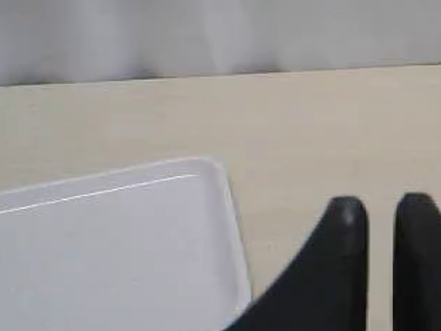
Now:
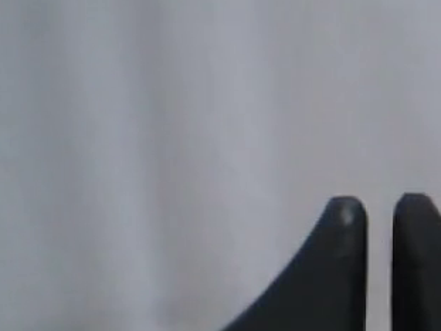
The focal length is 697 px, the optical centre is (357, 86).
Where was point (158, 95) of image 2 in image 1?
out of view
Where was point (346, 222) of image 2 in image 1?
on the gripper
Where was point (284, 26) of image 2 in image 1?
out of view
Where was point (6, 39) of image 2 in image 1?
out of view
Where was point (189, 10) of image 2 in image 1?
out of view
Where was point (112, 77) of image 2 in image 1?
out of view
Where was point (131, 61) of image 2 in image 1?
out of view
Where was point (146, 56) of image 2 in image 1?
out of view
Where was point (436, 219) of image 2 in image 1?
on the gripper
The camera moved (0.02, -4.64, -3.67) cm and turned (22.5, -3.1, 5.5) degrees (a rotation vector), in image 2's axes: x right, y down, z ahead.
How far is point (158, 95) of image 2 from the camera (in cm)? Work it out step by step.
Match in image 1: out of view, so can't triangulate
Estimated depth ≈ 67.4 cm
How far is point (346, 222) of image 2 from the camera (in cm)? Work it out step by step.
Match in image 1: it moves with the camera, so can't triangulate
Estimated depth ≈ 10.1 cm
